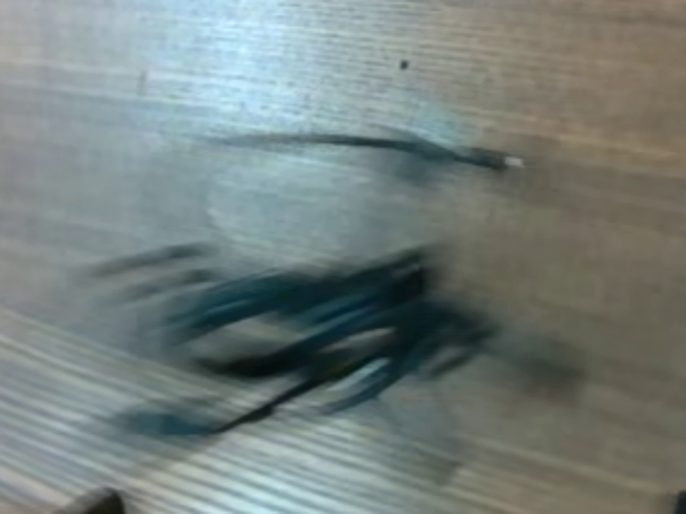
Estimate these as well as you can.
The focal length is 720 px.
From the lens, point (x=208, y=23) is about 32.7 centimetres away.
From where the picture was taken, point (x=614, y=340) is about 26.6 centimetres away.
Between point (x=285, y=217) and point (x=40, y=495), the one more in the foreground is point (x=285, y=217).
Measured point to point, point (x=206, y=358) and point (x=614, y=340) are 19.0 centimetres apart.
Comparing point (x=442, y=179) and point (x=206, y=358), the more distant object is point (x=206, y=358).
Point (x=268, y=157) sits 32.3 centimetres from the camera.
